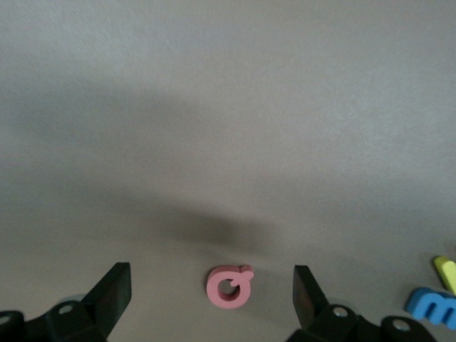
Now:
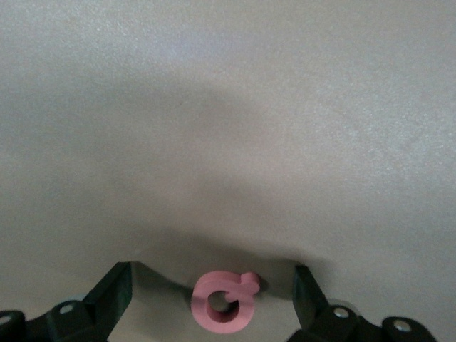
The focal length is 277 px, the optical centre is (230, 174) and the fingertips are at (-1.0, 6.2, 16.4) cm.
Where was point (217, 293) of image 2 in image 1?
[224, 281]
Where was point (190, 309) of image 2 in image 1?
[205, 293]
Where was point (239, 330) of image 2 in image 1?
[241, 306]
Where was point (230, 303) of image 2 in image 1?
[233, 287]
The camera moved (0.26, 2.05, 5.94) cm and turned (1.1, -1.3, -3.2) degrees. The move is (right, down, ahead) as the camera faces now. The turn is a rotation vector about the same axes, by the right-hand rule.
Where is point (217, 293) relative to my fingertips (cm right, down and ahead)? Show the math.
In image 1: (224, 281)
Lens distortion: small
Without the rotation = (224, 281) rotated by (-1.1, 1.3, 3.2) degrees = (224, 287)
Shift in x = 224 - 217 = 7 px, too small to triangulate
Depth by eye ≈ 14.8 cm
Right of the camera = (x - centre x) · depth / focal length = (217 - 230) · 14.8 / 277 = -0.7 cm
Down from the camera = (y - centre y) · depth / focal length = (293 - 174) · 14.8 / 277 = 6.4 cm
From the fingertips = (right, down, depth) - fingertips = (-0.7, 6.4, 14.8) - (-1.0, 6.2, 16.4) = (0.3, 0.2, -1.6) cm
Between the fingers? yes
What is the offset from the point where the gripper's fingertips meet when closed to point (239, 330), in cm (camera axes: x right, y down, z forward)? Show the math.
In image 1: (241, 306)
Lens distortion: small
Without the rotation = (241, 306) rotated by (-1.1, 1.3, 3.2) degrees = (240, 313)
Shift in y = 313 - 330 = -17 px
Pixels from centre = 313 - 174 = 139 px
Depth = (focal length · move down - pixels from centre · move ahead) / shift = (277 · 2.05 - 139 · 5.94) / (-17) = (567.85 - 825.66) / (-17) = -257.81 / (-17) = 15.2 cm
Right of the camera = (x - centre x) · depth / focal length = (239 - 230) · 15.2 / 277 = 0.5 cm
Down from the camera = (y - centre y) · depth / focal length = (330 - 174) · 15.2 / 277 = 8.6 cm
From the fingertips = (right, down, depth) - fingertips = (0.5, 8.6, 15.2) - (-1.0, 6.2, 16.4) = (1.5, 2.4, -1.2) cm
Between the fingers? no
